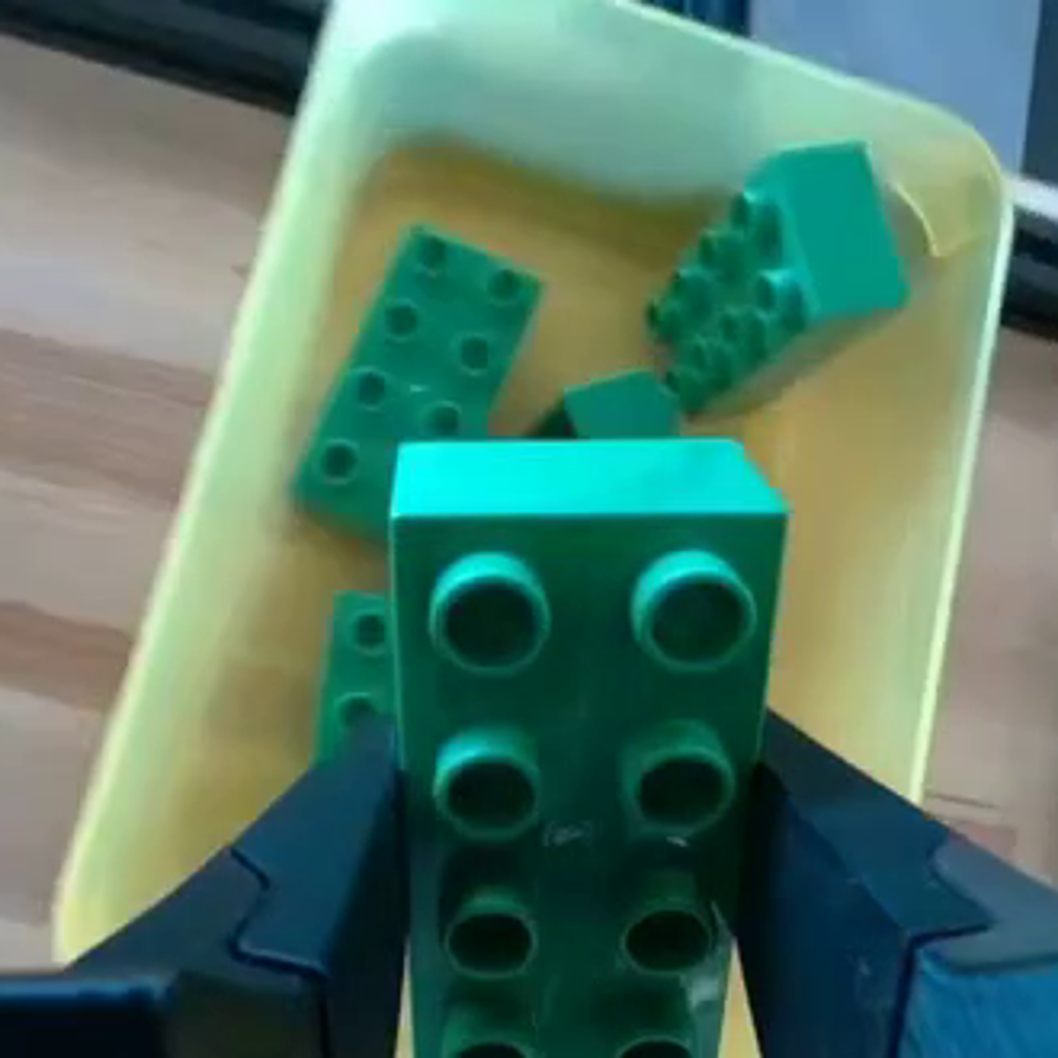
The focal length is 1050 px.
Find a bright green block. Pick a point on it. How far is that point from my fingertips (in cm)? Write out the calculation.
Where the fingertips would meet: at (557, 757), depth ≈ 10.9 cm
Bright green block: at (790, 277), depth ≈ 18.5 cm
Forward = object depth - fingertip depth = 18.5 - 10.9 = 7.6 cm
Right of the fingertips ≈ 4.9 cm
Down from the fingertips ≈ -7.2 cm
Distance = √(forward² + right² + down²) = √(7.6² + 4.9² + (-7.2)²) = 11.6 cm
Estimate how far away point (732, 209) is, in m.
0.197
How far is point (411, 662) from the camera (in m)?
0.087
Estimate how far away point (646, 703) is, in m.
0.087
